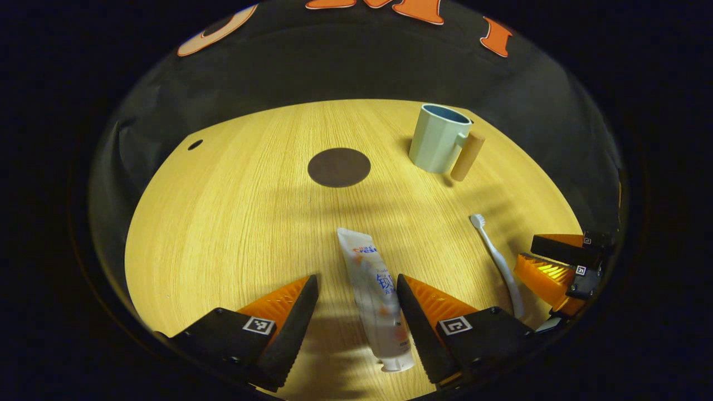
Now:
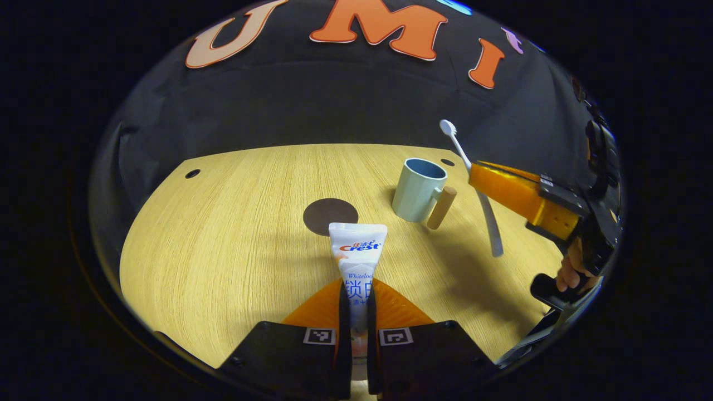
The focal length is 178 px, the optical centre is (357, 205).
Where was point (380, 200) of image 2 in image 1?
[395, 149]
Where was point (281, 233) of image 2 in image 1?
[282, 187]
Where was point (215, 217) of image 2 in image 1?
[214, 181]
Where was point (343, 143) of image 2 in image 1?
[352, 99]
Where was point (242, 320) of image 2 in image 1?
[235, 295]
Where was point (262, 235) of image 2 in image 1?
[262, 191]
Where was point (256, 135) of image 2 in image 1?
[258, 98]
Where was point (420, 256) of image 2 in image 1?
[443, 212]
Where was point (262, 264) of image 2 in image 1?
[259, 223]
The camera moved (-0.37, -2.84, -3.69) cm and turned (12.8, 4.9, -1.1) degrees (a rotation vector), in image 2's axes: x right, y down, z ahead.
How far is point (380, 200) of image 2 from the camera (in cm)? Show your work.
Match in image 1: (395, 149)
Lens distortion: too large to triangulate
Estimated depth ≈ 35.1 cm
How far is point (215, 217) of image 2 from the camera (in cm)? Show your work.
Match in image 1: (214, 181)
Lens distortion: too large to triangulate
Estimated depth ≈ 26.0 cm
